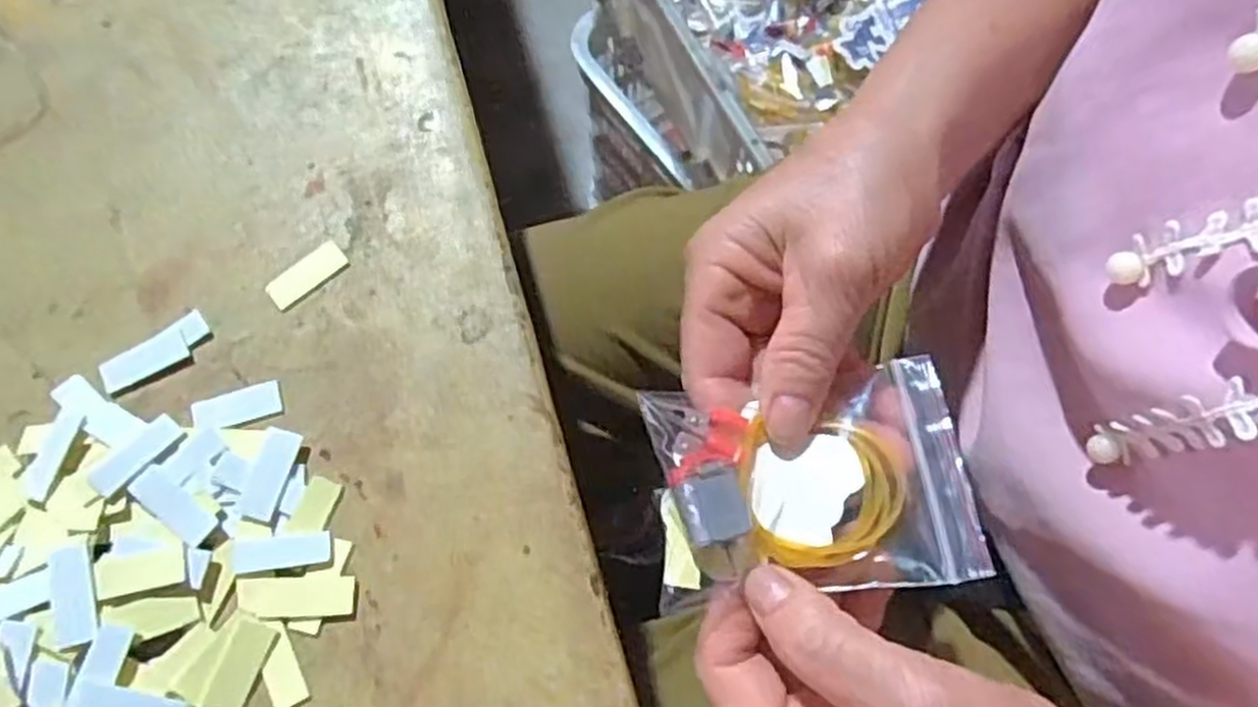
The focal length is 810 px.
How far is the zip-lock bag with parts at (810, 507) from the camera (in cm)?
25.4
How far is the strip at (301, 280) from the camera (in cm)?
27.9
